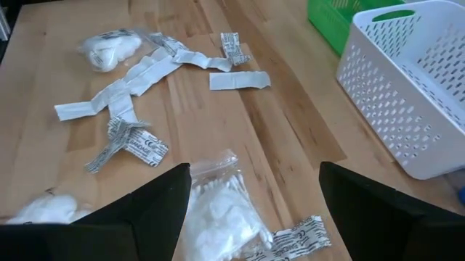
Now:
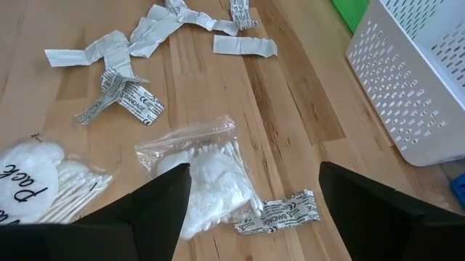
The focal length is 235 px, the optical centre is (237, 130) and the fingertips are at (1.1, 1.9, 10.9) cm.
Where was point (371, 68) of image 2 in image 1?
[362, 88]
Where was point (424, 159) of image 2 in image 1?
[427, 171]
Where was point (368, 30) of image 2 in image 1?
[353, 54]
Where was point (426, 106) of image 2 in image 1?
[419, 121]
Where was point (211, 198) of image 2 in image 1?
[221, 235]
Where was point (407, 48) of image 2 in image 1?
[390, 69]
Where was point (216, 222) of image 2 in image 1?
[228, 259]
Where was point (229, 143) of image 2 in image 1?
[233, 176]
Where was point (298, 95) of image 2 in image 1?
[296, 121]
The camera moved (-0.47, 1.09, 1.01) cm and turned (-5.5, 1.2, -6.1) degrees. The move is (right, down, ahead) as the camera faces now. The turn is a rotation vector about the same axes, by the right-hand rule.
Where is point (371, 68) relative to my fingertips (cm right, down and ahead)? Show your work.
Match in image 1: (362, 88)
Lens distortion: small, but the parallax is too slight for a reliable depth
Depth by eye ≈ 26.8 cm
Right of the camera ≈ 15.5 cm
Down from the camera ≈ -7.2 cm
Offset = (right, down, depth) - fingertips = (15.5, -7.2, 26.8) - (1.1, 1.9, 10.9) = (14.4, -9.1, 15.9) cm
Would closing now pinch that exact spot? no
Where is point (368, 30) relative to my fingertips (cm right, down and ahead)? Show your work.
Match in image 1: (353, 54)
Lens distortion: small, but the parallax is too slight for a reliable depth
Depth by eye ≈ 26.2 cm
Right of the camera ≈ 14.8 cm
Down from the camera ≈ -11.4 cm
Offset = (right, down, depth) - fingertips = (14.8, -11.4, 26.2) - (1.1, 1.9, 10.9) = (13.7, -13.3, 15.3) cm
Would closing now pinch that exact spot? no
